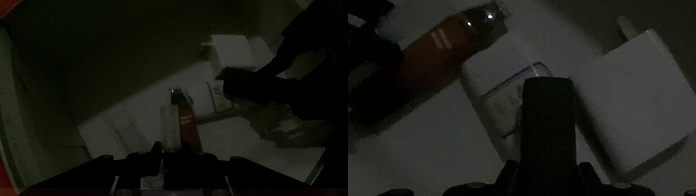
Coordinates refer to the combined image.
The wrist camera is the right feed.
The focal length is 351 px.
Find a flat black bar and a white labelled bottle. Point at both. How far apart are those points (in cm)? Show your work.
Flat black bar: pixel (548, 128), depth ≈ 13.8 cm
White labelled bottle: pixel (502, 100), depth ≈ 18.3 cm
Gap across the image ≈ 2.7 cm
Depth gap = 18.3 − 13.8 = 4.5 cm
Distance = √(gap across the image² + depth gap²) = √(2.7² + 4.5²) = 5.2 cm
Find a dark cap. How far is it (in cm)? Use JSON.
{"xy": [366, 103], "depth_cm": 19.0}
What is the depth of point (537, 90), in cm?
14.6
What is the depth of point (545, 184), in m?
0.13
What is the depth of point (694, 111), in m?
0.16
